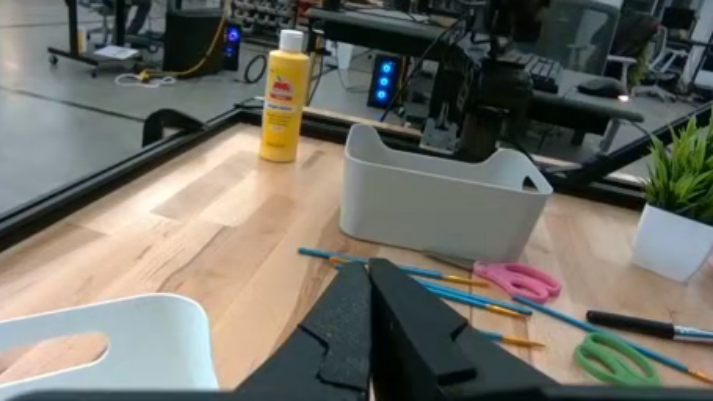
[INFO] the yellow bottle range from camera (centimeters): 62.5
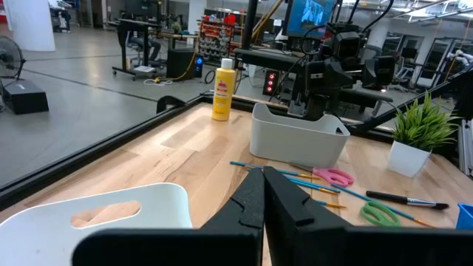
[INFO] the yellow bottle range from camera (centimeters): 62.6
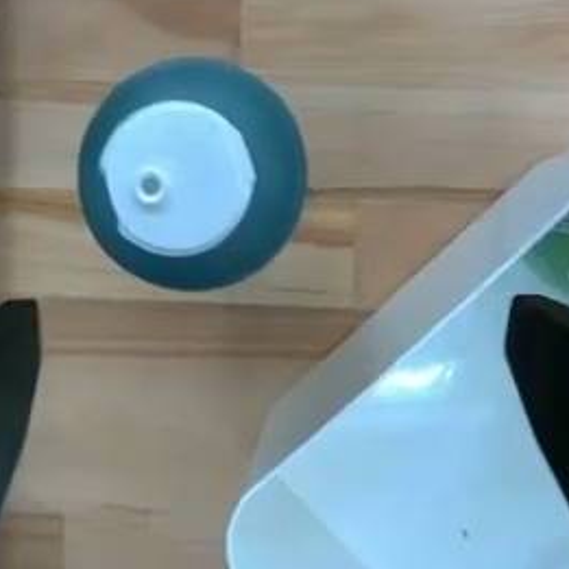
[INFO] the white cap located at (173, 162) range from camera (centimeters): 12.5
